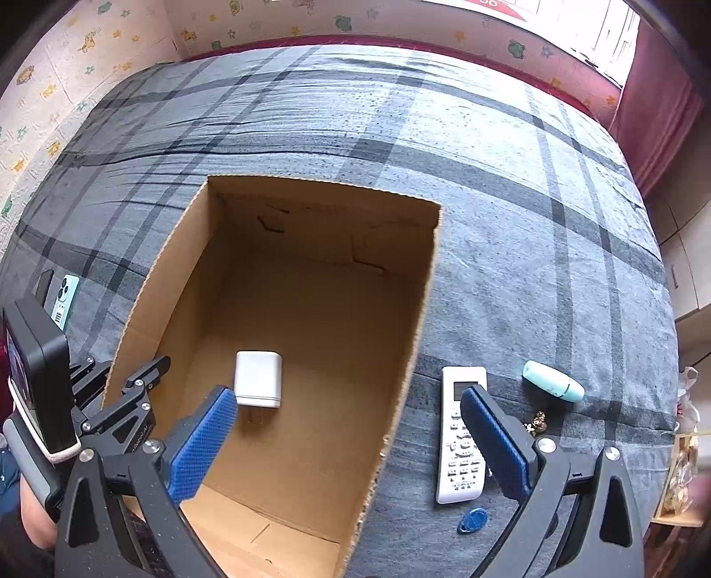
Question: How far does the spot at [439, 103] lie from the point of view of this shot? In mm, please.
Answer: 411 mm

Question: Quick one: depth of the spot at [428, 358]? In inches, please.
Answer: 10.1 in

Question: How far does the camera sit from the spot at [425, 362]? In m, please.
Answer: 0.255 m

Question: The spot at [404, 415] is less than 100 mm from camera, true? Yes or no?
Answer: No

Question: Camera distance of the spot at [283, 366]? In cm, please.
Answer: 25.9 cm

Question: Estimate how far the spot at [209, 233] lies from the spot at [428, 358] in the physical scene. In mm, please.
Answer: 246 mm

